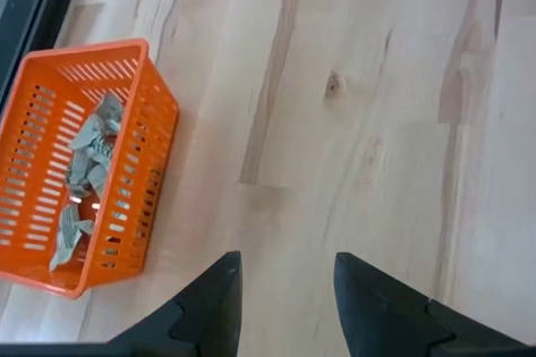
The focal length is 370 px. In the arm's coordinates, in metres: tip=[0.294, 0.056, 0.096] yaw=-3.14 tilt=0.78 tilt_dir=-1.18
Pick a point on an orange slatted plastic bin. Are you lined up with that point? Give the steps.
Orange slatted plastic bin: at (39, 171)
Where the gripper would land, going straight down: (339, 299)
Gap right in the image: about -0.204 m
Gap up in the image: about 0.094 m
Image right, in the arm's axes = (cos(yaw), sin(yaw)) = (cos(-3.14), sin(-3.14)) = (-1.000, -0.002)
Image up, in the arm's axes = (-sin(yaw), cos(yaw)) = (0.002, -1.000)
Move = gap right * image right + gap up * image up = -0.204 * (-1.000, -0.002) + 0.094 * (0.002, -1.000) = (0.204, -0.094) m
New position = tip + move = (0.294, 0.056) + (0.204, -0.094) = (0.498, -0.038) m
Length of the move = sqrt(0.204^2 + (-0.094)^2) = 0.225 m
Lined up (within 0.02 m)? 0.225 >= 0.02, so no
